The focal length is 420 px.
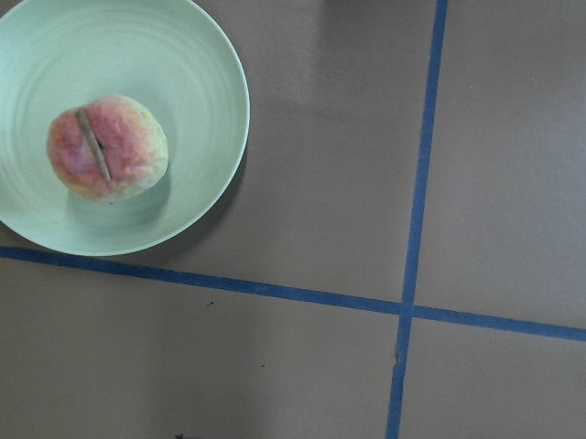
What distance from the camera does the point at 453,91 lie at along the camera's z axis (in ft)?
1.21

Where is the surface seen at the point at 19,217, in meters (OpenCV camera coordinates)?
(-0.212, -0.001, 0.327)

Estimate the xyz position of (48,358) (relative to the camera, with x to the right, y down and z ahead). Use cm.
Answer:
(-19.7, 11.2, 33.9)

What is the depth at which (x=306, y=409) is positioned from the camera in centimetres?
33.9

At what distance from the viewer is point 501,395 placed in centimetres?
34.4

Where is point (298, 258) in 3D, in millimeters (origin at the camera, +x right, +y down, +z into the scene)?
(4, 34, 352)

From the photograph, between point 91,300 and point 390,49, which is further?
point 390,49

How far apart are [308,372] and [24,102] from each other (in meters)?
0.32

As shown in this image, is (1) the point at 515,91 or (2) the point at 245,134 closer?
(2) the point at 245,134

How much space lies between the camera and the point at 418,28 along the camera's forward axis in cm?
37.4

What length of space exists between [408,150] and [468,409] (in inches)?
8.60

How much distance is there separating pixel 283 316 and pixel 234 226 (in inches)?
3.34

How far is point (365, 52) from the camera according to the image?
371mm

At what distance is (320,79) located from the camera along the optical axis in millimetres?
368

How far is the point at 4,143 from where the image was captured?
0.34 meters

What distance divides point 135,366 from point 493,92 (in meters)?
0.38

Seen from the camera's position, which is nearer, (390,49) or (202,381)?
(202,381)

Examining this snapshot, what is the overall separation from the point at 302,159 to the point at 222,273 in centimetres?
11.6

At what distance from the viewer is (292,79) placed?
36.7cm

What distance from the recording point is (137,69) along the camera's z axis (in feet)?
1.18

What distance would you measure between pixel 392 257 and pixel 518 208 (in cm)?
11.7
